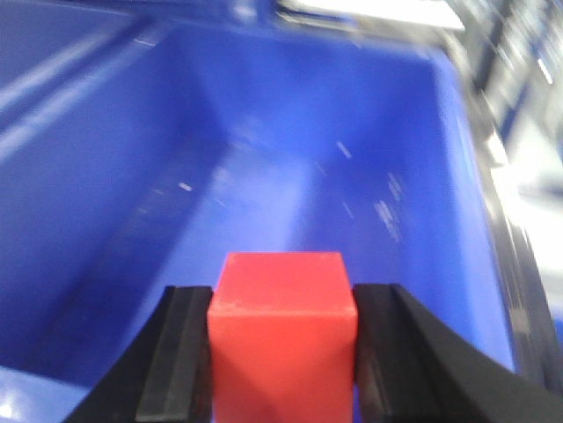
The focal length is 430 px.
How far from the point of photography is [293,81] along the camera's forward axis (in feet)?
1.814

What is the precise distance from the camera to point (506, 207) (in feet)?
1.865

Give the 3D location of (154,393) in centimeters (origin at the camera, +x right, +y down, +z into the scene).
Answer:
(-2.1, 3.3, 7.3)

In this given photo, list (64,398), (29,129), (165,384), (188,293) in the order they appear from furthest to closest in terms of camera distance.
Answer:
(29,129), (64,398), (188,293), (165,384)

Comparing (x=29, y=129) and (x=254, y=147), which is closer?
(x=29, y=129)

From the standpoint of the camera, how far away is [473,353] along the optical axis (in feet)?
0.258

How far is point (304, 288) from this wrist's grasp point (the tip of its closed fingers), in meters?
0.023

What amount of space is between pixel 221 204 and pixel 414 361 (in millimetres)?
461

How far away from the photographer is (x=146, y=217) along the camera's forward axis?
505 millimetres

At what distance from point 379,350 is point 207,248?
40.7 cm

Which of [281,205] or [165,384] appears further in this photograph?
[281,205]

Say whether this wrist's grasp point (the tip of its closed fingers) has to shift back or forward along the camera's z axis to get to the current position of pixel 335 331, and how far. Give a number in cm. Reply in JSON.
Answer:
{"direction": "back", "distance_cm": 2.9}

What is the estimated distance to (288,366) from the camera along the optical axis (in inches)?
3.69

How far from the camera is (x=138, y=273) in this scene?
444mm

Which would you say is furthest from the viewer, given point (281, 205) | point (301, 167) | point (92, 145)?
point (301, 167)

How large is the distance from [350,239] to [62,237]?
0.296m

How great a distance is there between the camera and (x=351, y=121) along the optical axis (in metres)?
0.568

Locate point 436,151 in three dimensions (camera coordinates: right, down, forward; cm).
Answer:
(14.4, -4.1, 41.0)

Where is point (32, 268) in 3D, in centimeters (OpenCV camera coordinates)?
(-20.2, 5.9, 35.8)

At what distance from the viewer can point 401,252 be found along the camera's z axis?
19.41 inches

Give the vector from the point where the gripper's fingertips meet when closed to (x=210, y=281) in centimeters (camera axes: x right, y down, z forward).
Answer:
(-7.3, 5.7, 32.3)

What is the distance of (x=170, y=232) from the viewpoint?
1.609 ft

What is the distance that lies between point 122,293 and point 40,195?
0.126 metres

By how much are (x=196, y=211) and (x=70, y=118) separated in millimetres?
185

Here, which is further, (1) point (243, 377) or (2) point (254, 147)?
(2) point (254, 147)

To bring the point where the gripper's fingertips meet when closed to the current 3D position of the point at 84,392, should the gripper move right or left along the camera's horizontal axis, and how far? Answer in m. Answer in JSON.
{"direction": "left", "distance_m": 0.088}

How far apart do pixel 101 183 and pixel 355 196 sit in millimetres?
301
